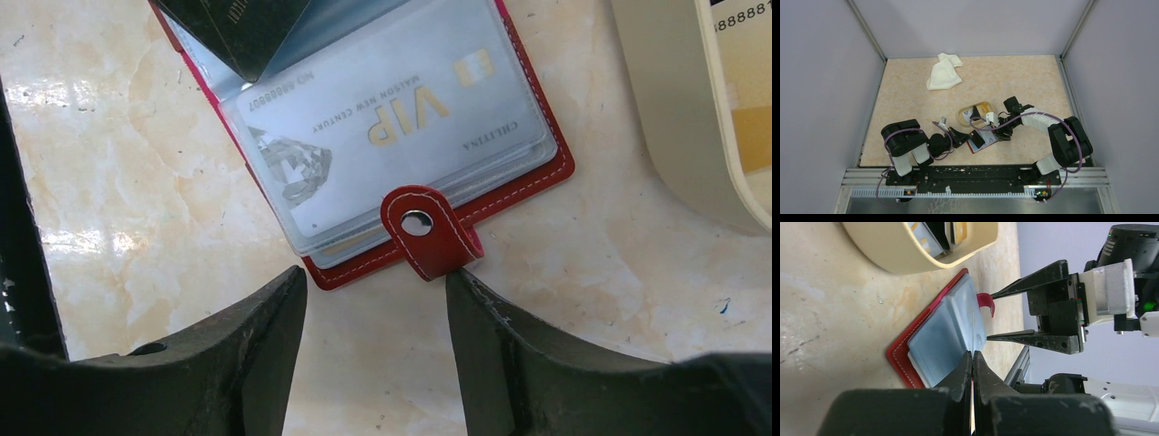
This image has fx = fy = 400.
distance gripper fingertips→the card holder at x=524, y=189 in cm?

6

